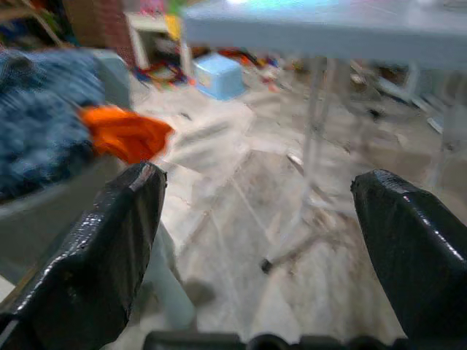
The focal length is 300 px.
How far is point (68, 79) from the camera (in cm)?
57.1
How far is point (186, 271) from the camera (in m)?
0.922
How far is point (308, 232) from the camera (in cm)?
102.2
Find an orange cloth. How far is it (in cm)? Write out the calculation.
Position in the image: (127, 135)
Edge pixels: (84, 122), (164, 148)
Apparent span = sqrt((164 - 84)**2 + (148 - 122)**2) = 84 px
Real span ~ 11.9 cm
Depth = focal length * real span / apparent span = 300 * 11.9 / 84 = 42.5 cm
